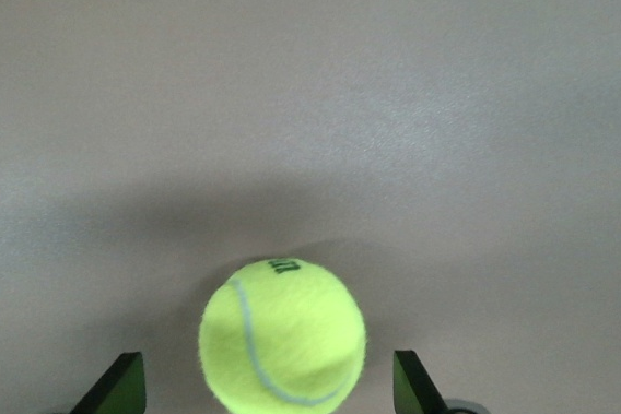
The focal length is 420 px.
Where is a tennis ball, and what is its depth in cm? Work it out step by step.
Pixel: (283, 339)
Endpoints: (199, 345), (364, 345)
Apparent span = 364 - 199 = 165 px
Real span ~ 6.2 cm
Distance = focal length * real span / apparent span = 420 * 6.2 / 165 = 15.8 cm
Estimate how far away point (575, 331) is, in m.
0.202
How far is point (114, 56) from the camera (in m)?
0.194
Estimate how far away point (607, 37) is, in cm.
19.3
